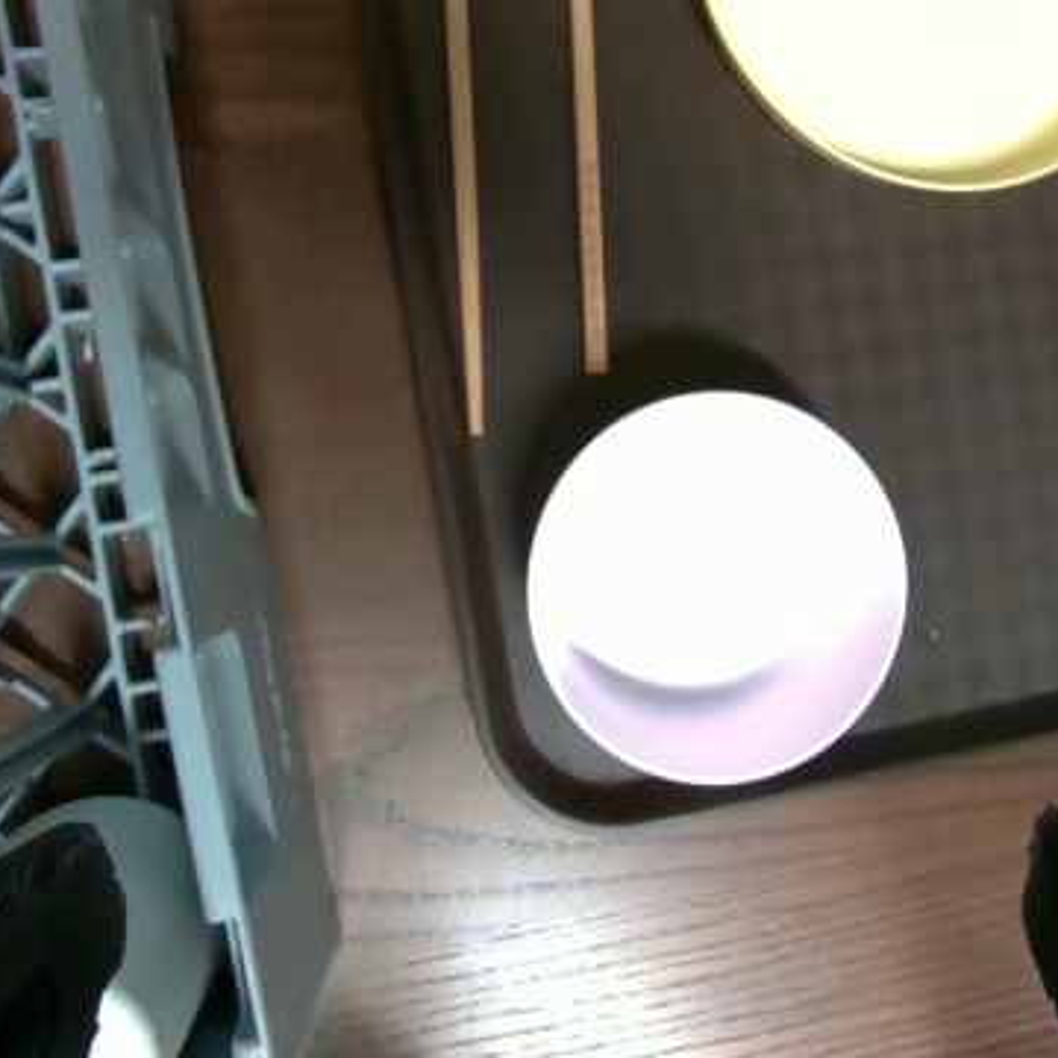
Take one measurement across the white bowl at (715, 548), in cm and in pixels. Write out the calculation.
True size ≈ 12.1 cm
Opposite edges: (717, 392), (717, 783)
Size in the image = 783 − 392 = 391 px
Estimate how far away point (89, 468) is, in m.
0.30
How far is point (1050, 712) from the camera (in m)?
0.36
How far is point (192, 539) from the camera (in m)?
0.24
